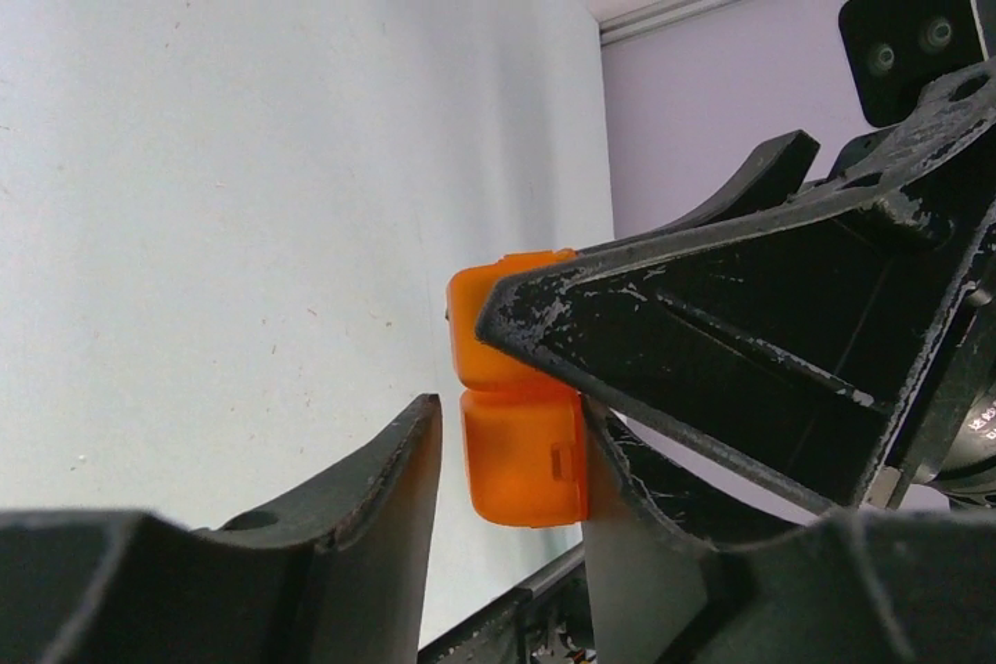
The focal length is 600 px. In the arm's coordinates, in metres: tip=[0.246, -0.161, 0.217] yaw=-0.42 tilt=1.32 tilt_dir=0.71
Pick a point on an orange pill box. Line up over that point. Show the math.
Orange pill box: at (519, 407)
Going straight down, the gripper lands at: (506, 408)
Offset right in the picture ~ -0.016 m, after correcting for the viewing angle (in raw pixels, the point is right of the landing spot)
Offset up in the picture ~ -0.001 m
Picture right, in the arm's axes = (cos(yaw), sin(yaw)) = (cos(-0.42), sin(-0.42)) = (0.913, -0.408)
Picture up, in the arm's axes = (-sin(yaw), cos(yaw)) = (0.408, 0.913)
Move = offset right * picture right + offset up * picture up = -0.016 * (0.913, -0.408) + (-0.001) * (0.408, 0.913) = (-0.015, 0.006) m
Target = tip + move = (0.246, -0.161) + (-0.015, 0.006) = (0.231, -0.155) m
Length of the move = sqrt((-0.015)**2 + 0.006**2) = 0.016 m
Lined up before the move (within 0.02 m)? 0.016 < 0.02, so yes
